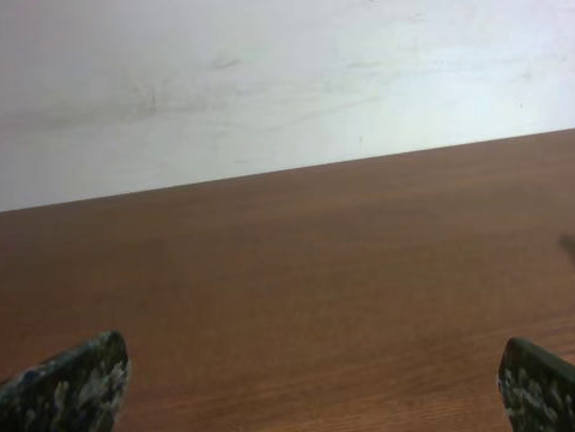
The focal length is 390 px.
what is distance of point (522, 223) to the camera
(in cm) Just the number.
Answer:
40.6
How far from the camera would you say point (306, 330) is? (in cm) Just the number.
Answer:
32.7
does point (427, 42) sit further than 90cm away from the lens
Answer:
No.
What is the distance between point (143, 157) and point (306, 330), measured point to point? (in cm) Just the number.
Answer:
41.7
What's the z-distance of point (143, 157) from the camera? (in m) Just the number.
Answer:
0.617
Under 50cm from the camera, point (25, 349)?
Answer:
Yes.
